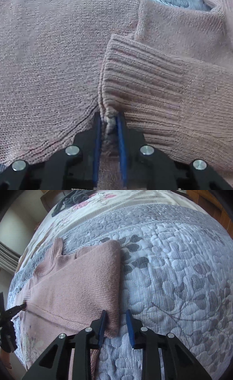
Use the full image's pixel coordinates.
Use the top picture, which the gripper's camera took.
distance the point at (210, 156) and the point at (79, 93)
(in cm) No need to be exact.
I get 13 cm.
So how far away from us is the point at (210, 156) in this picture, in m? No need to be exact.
Maybe 0.13 m.
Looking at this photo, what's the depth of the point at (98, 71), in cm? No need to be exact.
Close to 13 cm.
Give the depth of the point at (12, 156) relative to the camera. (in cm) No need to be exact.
Maybe 10 cm.
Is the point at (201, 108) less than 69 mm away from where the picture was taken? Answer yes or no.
no
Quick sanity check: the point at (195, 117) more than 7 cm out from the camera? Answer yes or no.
yes
